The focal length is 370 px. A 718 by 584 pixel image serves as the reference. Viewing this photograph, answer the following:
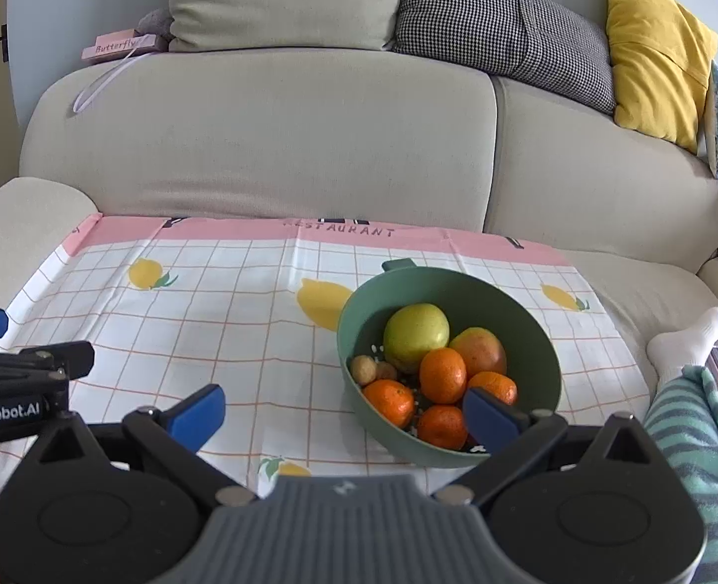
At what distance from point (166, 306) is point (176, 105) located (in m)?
0.385

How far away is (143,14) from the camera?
1.840ft

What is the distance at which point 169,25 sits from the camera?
53.0cm

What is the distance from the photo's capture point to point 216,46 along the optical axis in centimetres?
53.6

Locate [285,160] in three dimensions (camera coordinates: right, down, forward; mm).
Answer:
(-122, -221, 591)

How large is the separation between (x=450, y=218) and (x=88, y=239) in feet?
2.150

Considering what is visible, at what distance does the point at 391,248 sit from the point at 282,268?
168 millimetres

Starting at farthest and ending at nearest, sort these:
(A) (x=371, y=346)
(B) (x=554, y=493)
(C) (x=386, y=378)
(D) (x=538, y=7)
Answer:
(D) (x=538, y=7) > (A) (x=371, y=346) > (C) (x=386, y=378) > (B) (x=554, y=493)

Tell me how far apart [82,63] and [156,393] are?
32.50 inches

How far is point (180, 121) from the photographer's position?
1.798 ft

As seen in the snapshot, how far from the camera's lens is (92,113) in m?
0.517

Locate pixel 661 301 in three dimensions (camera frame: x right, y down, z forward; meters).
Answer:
(0.582, 0.015, 0.538)

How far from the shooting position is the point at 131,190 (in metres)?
0.585

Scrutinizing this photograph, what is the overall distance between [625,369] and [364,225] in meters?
0.458

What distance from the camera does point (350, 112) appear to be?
57.3cm

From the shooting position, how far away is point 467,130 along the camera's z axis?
596 mm

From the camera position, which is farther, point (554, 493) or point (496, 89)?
point (496, 89)

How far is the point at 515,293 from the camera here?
19.36 inches

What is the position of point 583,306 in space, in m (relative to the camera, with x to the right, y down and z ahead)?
(0.336, 0.020, 0.484)

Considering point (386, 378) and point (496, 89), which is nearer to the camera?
point (386, 378)

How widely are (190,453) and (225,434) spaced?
253 mm

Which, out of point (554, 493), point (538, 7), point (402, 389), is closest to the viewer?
point (554, 493)

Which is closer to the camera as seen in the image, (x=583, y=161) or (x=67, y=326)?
(x=67, y=326)
